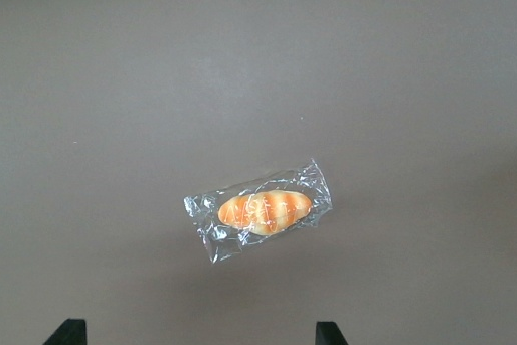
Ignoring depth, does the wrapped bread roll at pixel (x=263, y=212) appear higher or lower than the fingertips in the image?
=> higher
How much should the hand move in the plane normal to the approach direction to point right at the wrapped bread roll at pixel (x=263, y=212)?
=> 6.4cm right, 5.1cm down
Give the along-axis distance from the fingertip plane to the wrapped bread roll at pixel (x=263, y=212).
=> ~37.1cm
